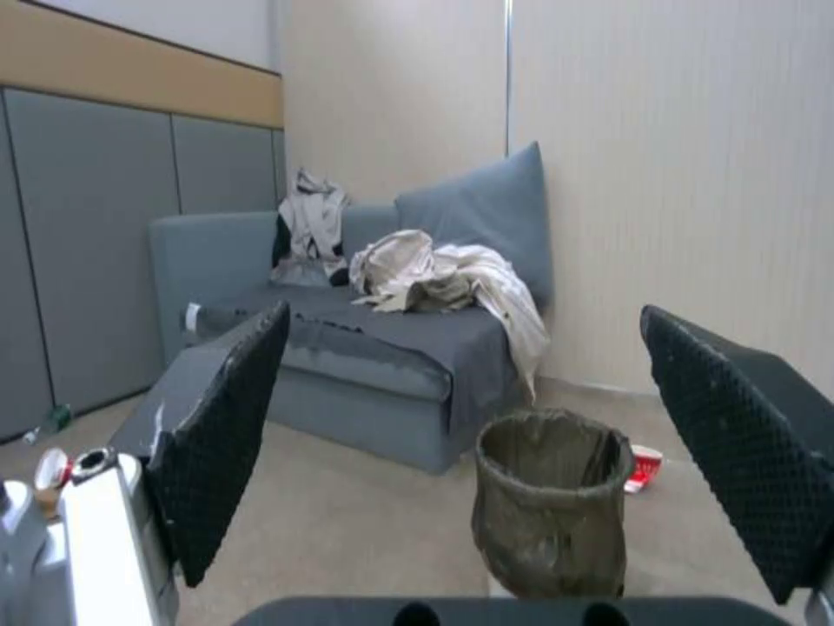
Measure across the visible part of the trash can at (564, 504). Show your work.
Actual size ≈ 21.5 cm
Edges: (475, 499), (623, 508)
Size in pixels = √((623 − 475)² + (508 − 499)²) = 148 px
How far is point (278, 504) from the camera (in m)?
1.05
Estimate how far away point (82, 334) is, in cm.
160.8
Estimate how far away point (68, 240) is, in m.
1.55
